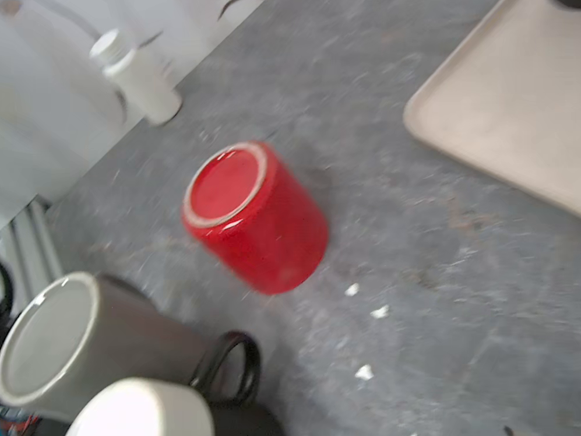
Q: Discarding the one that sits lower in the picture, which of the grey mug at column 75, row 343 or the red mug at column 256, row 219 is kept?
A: the red mug
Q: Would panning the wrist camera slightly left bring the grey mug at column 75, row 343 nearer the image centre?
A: yes
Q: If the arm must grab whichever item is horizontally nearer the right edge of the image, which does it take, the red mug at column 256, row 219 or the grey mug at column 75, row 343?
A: the red mug
